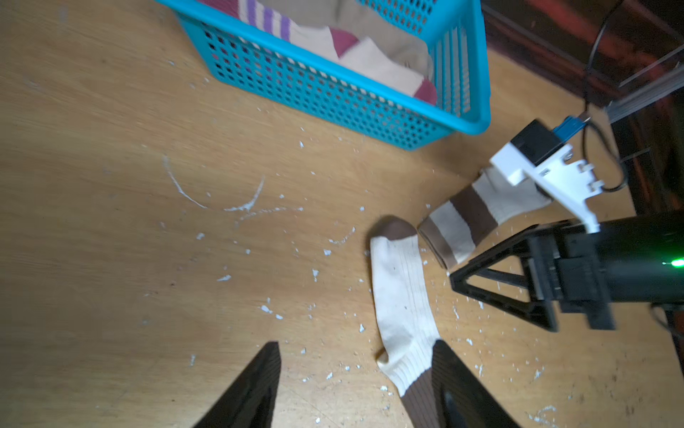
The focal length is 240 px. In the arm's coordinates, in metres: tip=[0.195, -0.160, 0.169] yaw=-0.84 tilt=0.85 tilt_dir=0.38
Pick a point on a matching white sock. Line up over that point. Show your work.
Matching white sock: at (399, 285)
Where the gripper would land: (287, 319)
Gap right in the picture ≈ 0.131 m
Gap up in the picture ≈ 0.032 m
Picture right, in the arm's axes = (cos(yaw), sin(yaw)) = (cos(-0.84), sin(-0.84)) = (0.667, -0.745)
Picture up, in the arm's axes = (-sin(yaw), cos(yaw)) = (0.745, 0.667)
Move = gap right × picture right + gap up × picture up = 0.131 × (0.667, -0.745) + 0.032 × (0.745, 0.667) = (0.111, -0.076) m
New position = tip + move = (0.195, -0.160) + (0.111, -0.076) = (0.306, -0.236) m
Distance to move = √(0.111² + (-0.076)²) = 0.135 m
Already lined up (within 0.02 m)? 0.135 ≥ 0.02, so no
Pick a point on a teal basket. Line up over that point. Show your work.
Teal basket: at (333, 92)
Where the gripper would land: (287, 319)
Gap right in the picture ≈ 0.023 m
Gap up in the picture ≈ 0.213 m
Picture right, in the arm's axes = (cos(yaw), sin(yaw)) = (cos(-0.84), sin(-0.84)) = (0.667, -0.745)
Picture up, in the arm's axes = (-sin(yaw), cos(yaw)) = (0.745, 0.667)
Move = gap right × picture right + gap up × picture up = 0.023 × (0.667, -0.745) + 0.213 × (0.745, 0.667) = (0.174, 0.125) m
New position = tip + move = (0.195, -0.160) + (0.174, 0.125) = (0.369, -0.035) m
Distance to move = √(0.174² + 0.125²) = 0.214 m
Already lined up (within 0.02 m)? 0.214 ≥ 0.02, so no
